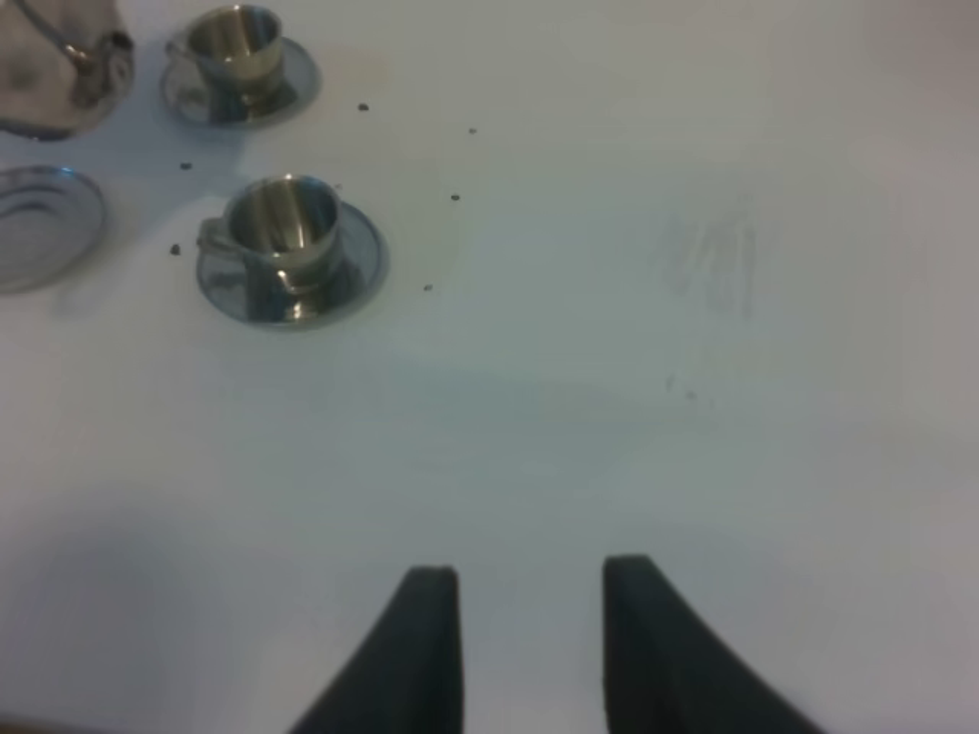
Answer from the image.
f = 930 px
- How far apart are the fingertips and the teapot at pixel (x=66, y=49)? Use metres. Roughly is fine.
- 0.37m
